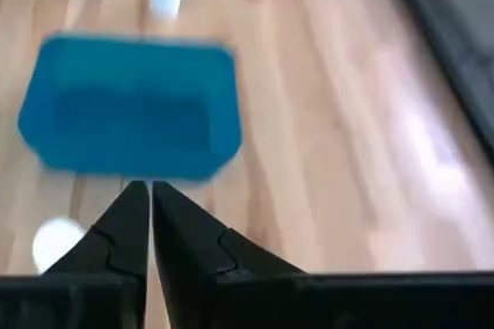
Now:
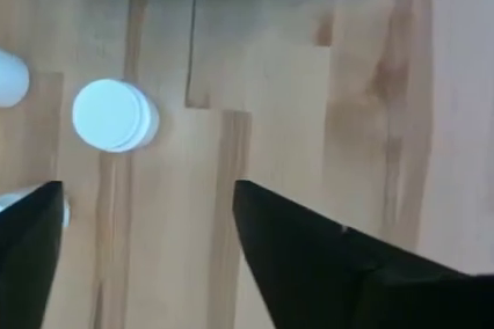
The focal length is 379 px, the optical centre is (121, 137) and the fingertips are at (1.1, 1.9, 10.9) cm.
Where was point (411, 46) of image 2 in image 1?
[264, 221]
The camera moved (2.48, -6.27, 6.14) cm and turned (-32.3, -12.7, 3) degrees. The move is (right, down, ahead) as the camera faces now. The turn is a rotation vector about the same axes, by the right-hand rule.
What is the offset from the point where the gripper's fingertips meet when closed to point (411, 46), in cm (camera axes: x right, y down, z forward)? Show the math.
In image 1: (264, 221)
Lens distortion: small
With the camera's turn undone = (264, 221) rotated by (32.3, 12.7, -3) degrees = (381, -16)
Disparity in y = -16 - 46 = -62 px
Pixels from centre = -16 - 137 = -153 px
Depth = (focal length × move down - pixels from centre × move ahead) / disparity = (379 × (-6.27) - (-153) × 6.14) / (-62) = (-2376.33 - (-939.42)) / (-62) = -1436.91 / (-62) = 23.2 cm
Right of the camera ≈ 18.0 cm
Down from the camera ≈ -5.6 cm
From the fingertips = (right, down, depth) - fingertips = (18.0, -5.6, 23.2) - (1.1, 1.9, 10.9) = (16.9, -7.5, 12.3) cm
Between the fingers? no
